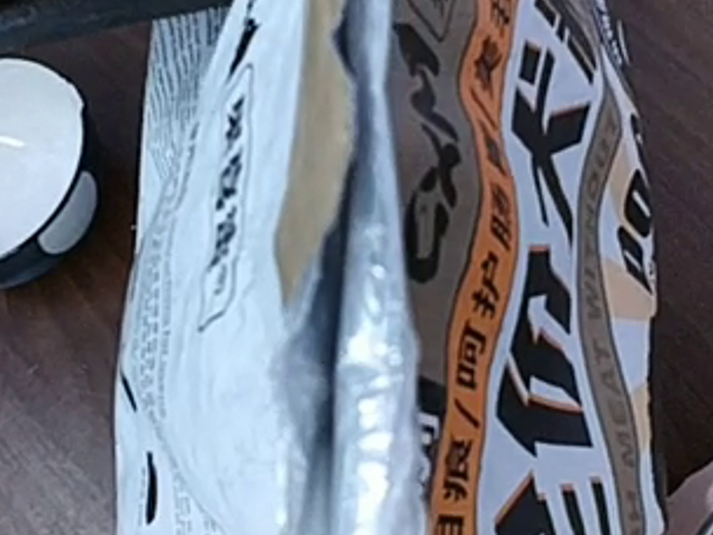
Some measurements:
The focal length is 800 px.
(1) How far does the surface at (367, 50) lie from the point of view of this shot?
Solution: About 10.2 centimeters.
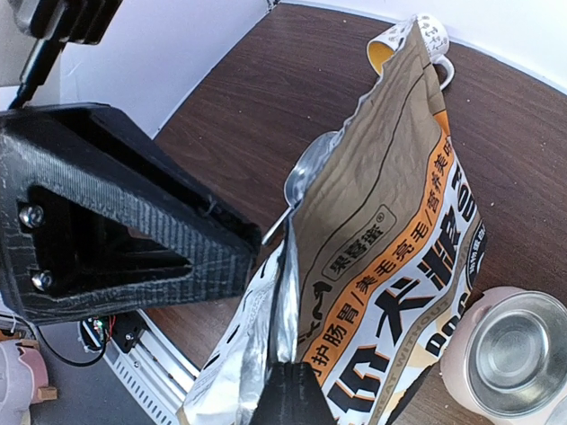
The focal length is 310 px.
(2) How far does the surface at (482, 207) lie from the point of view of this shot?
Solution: About 35.1 centimeters.
